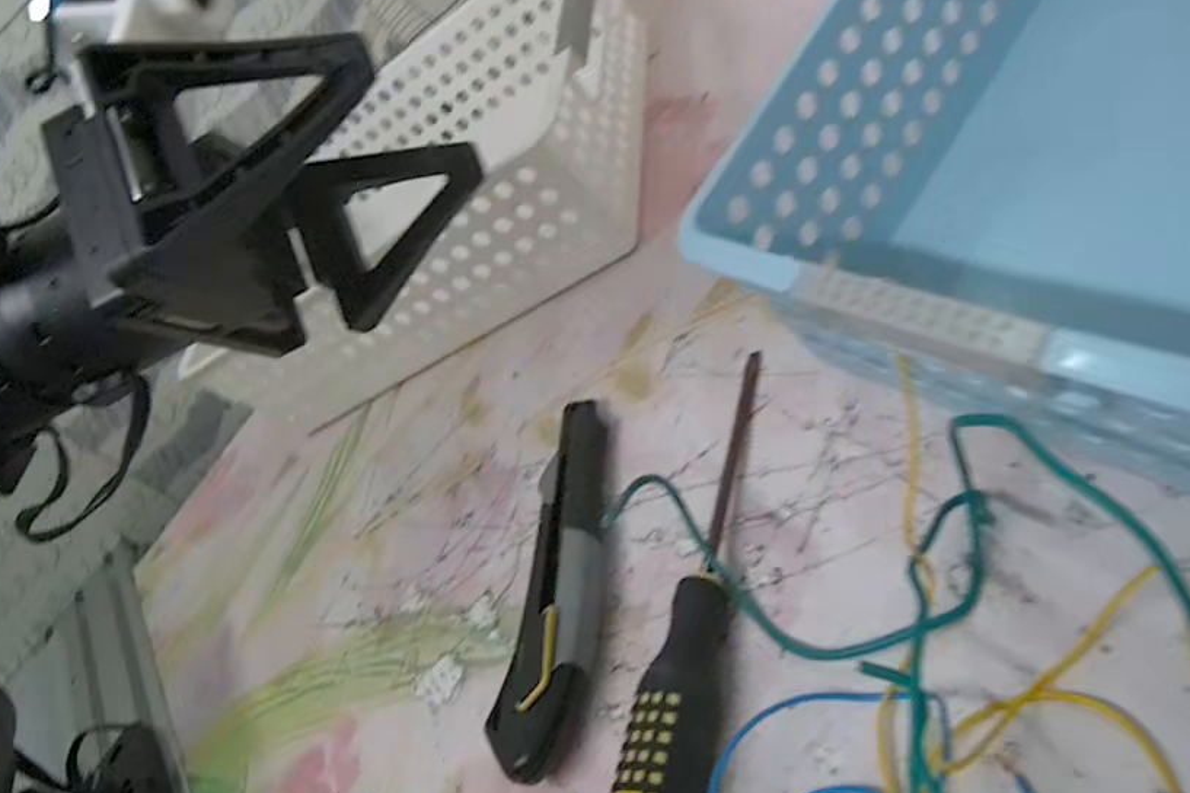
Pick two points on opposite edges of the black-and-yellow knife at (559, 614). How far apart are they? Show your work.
Actual span ≈ 13.8 cm
Endpoints: (518, 781), (606, 426)
Apparent span = √((606 - 518)² + (781 - 426)²) = 366 px
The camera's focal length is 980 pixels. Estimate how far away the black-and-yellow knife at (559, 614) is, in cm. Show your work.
Distance = focal length · actual span / apparent span = 980 · 13.8 / 366 = 37.0 cm
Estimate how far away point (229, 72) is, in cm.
28.2
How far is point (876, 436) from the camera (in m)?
0.339
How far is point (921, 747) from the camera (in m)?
0.268
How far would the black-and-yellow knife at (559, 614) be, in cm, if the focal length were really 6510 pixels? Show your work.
Distance = focal length · actual span / apparent span = 6510 · 13.8 / 366 = 245.5 cm
